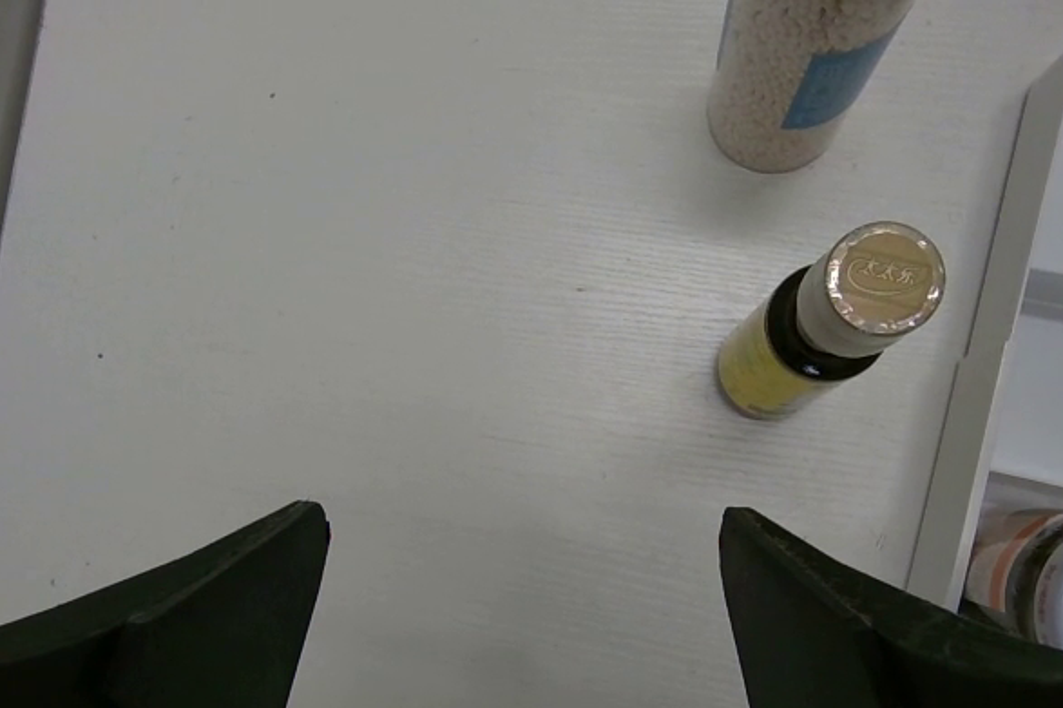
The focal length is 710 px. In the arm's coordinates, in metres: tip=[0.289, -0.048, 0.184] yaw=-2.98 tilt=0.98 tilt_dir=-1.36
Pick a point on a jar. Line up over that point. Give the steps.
Jar: pixel (1051, 574)
Spot straight below the gripper: (567, 512)
Offset right in the picture: about 0.150 m
Offset up in the picture: about -0.017 m
Picture right, in the arm's axes = (cos(yaw), sin(yaw)) = (cos(-2.98), sin(-2.98)) = (-0.987, -0.161)
Picture up, in the arm's axes = (-sin(yaw), cos(yaw)) = (0.161, -0.987)
Move = offset right * picture right + offset up * picture up = 0.150 * (-0.987, -0.161) + (-0.017) * (0.161, -0.987) = (-0.151, -0.007) m
Target = tip + move = (0.289, -0.048) + (-0.151, -0.007) = (0.138, -0.055) m
Length of the move = sqrt((-0.151)^2 + (-0.007)^2) = 0.151 m
Lined up to begin with (within 0.02 m)? 0.151 >= 0.02, so no
